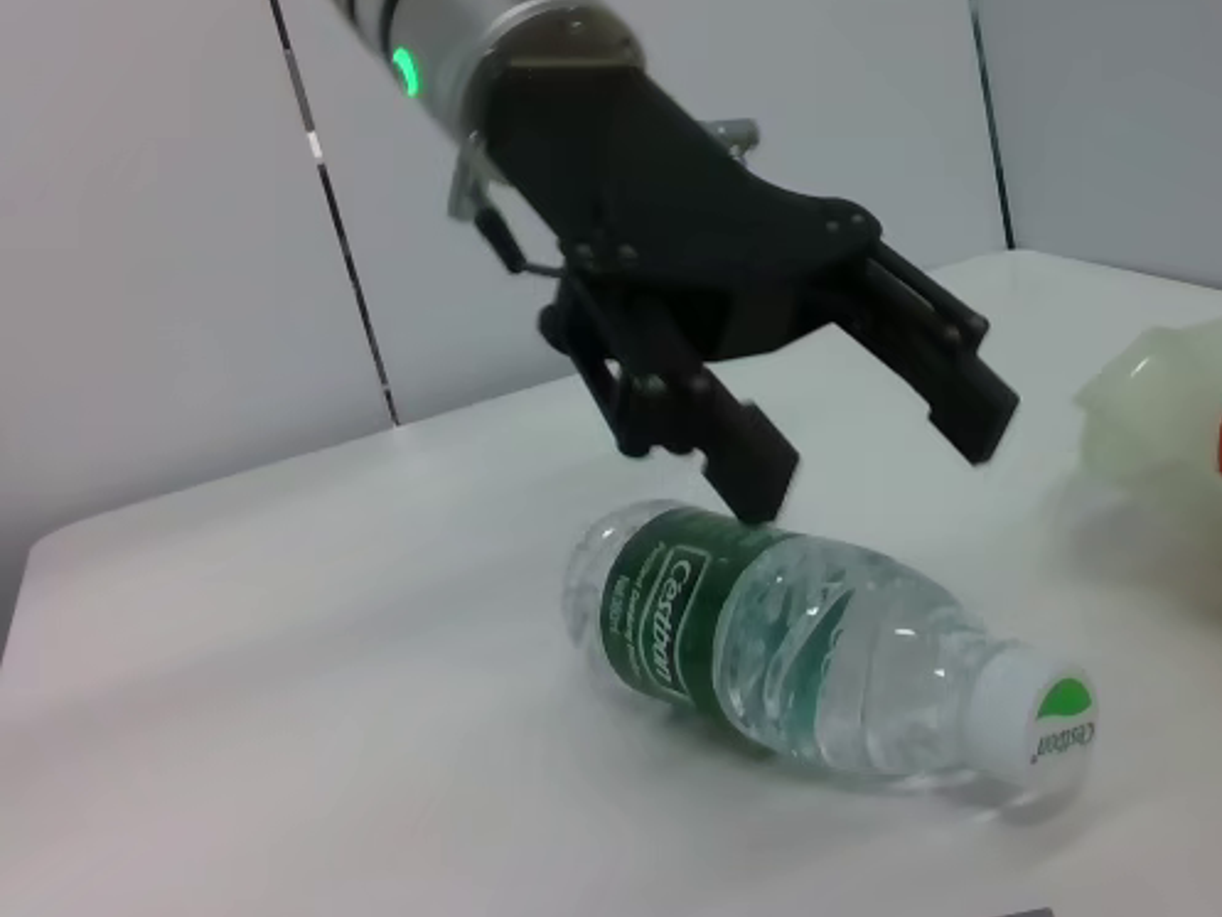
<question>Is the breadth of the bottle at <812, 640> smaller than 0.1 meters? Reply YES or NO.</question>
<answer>YES.</answer>
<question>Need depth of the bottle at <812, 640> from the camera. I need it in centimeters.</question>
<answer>39.2 centimeters.</answer>
